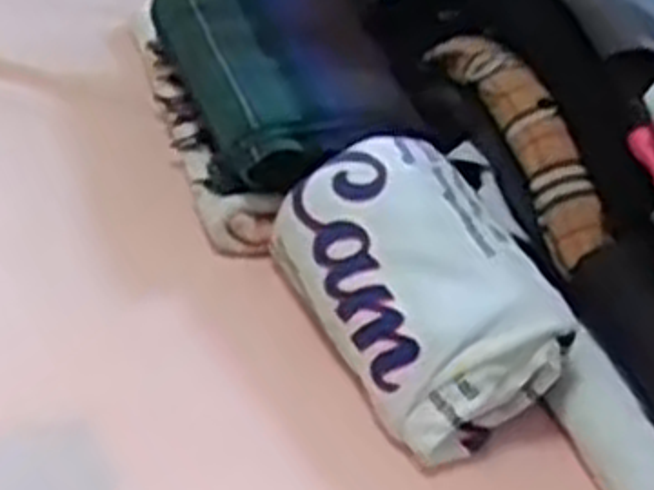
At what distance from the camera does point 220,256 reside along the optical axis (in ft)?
3.43

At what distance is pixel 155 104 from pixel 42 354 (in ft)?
1.09

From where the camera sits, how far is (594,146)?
0.99 meters

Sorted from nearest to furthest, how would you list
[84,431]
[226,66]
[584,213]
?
[84,431]
[584,213]
[226,66]

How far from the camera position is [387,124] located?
104.6 centimetres

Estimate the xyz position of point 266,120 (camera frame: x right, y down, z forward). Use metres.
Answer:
(-0.049, -0.099, 1.031)

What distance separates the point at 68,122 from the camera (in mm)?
1171

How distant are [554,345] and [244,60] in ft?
1.24

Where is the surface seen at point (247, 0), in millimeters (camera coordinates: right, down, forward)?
(-71, -219, 1158)

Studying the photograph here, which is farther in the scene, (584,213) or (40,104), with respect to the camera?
(40,104)

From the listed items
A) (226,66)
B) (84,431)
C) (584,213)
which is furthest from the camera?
(226,66)

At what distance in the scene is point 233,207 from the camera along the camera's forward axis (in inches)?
40.75

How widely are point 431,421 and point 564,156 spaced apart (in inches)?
9.74

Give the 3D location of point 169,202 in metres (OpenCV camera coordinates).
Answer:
(-0.136, -0.037, 1.115)

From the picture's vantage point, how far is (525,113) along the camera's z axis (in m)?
1.02

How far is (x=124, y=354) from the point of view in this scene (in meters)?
0.93

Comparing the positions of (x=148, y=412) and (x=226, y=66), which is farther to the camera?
(x=226, y=66)

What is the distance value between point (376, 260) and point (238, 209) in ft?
0.48

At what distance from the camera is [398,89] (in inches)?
43.58

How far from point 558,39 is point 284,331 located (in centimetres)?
30.9

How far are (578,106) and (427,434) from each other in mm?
294

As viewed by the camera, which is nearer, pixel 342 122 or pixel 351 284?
pixel 351 284

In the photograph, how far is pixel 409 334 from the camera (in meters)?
0.90
